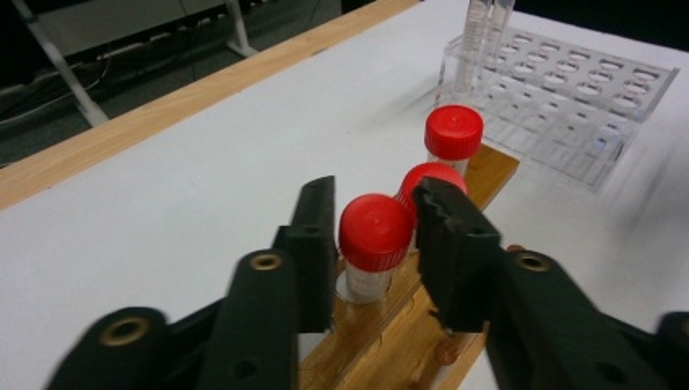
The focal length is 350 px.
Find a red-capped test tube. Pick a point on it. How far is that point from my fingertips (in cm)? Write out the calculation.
Where the fingertips would meet: at (374, 218), depth ~ 11.4 cm
Red-capped test tube: at (452, 121), depth ~ 13.0 cm
Ahead = object depth - fingertip depth = 13.0 - 11.4 = 1.6 cm
Right of the fingertips ~ 3.0 cm
Down from the fingertips ~ -3.5 cm
Total distance = sqrt(ahead**2 + right**2 + down**2) = sqrt(1.6**2 + 3.0**2 + (-3.5)**2) = 4.9 cm
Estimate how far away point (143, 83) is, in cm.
161.6
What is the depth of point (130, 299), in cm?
22.9
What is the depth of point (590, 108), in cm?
24.6
